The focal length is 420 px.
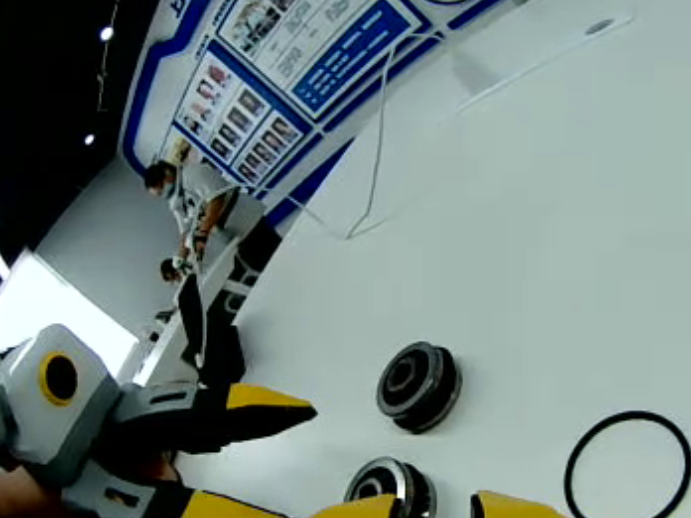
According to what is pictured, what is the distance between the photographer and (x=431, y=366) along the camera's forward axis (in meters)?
0.19

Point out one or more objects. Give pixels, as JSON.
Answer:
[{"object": "loose black rubber ring", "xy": [628, 471]}]

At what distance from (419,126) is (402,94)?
469mm

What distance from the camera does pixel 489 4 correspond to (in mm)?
1821

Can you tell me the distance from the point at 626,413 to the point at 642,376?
1.5 centimetres

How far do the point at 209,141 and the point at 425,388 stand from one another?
12.311 ft

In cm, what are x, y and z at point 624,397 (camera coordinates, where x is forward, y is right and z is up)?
(11.5, 9.4, -4.7)

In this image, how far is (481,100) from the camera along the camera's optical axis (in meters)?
0.48

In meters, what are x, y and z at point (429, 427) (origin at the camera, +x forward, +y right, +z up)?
(0.186, 0.038, -0.080)

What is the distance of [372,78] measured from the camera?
247.1 centimetres

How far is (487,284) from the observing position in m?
0.23

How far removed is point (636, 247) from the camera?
153 mm

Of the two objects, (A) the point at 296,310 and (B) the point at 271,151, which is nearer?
(A) the point at 296,310

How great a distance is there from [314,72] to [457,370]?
273.4 centimetres

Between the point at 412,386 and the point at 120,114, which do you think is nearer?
the point at 412,386

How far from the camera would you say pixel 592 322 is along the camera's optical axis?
14.9cm

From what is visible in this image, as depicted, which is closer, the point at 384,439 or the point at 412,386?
the point at 412,386

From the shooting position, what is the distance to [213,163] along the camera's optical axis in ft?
12.28
